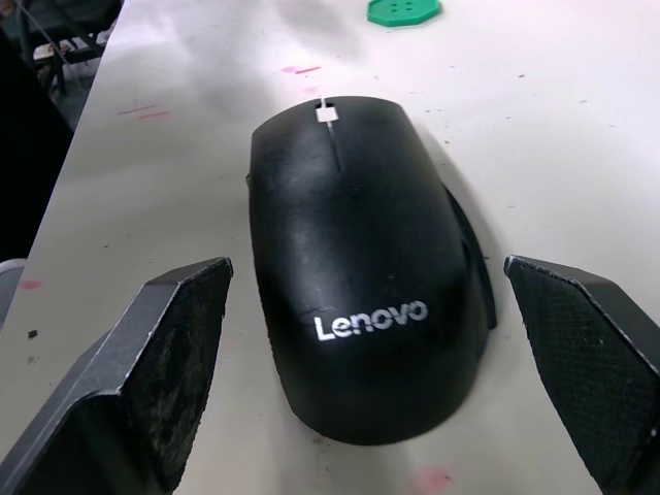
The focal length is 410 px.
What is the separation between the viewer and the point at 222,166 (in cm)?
18.0

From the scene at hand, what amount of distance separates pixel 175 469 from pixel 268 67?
0.23 m

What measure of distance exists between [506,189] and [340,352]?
0.10 m

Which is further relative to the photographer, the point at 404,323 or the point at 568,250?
the point at 568,250

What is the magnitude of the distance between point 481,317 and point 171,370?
0.08 meters

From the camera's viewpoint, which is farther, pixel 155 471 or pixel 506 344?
pixel 506 344

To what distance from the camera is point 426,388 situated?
0.316 ft

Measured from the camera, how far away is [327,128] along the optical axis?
0.444 ft

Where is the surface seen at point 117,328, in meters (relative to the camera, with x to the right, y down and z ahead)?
(-0.034, 0.013, 0.064)

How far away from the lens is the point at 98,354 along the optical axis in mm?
60

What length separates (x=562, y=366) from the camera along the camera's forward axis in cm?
7.8

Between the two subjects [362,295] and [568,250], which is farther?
[568,250]

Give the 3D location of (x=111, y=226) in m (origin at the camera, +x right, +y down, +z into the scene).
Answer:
(-0.089, -0.007, 0.165)

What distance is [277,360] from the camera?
0.344ft

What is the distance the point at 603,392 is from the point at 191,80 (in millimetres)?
250

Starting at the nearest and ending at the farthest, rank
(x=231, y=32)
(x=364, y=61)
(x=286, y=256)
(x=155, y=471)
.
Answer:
(x=155, y=471) < (x=286, y=256) < (x=364, y=61) < (x=231, y=32)

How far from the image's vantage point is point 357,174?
0.393 ft

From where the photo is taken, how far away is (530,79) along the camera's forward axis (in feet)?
0.65

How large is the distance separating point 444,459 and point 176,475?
64 millimetres

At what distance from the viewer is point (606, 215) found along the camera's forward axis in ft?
0.45

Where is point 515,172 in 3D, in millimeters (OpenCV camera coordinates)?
(73, -28, 157)

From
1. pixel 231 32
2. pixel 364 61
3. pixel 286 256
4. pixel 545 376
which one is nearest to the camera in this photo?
pixel 545 376

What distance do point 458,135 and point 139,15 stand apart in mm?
294
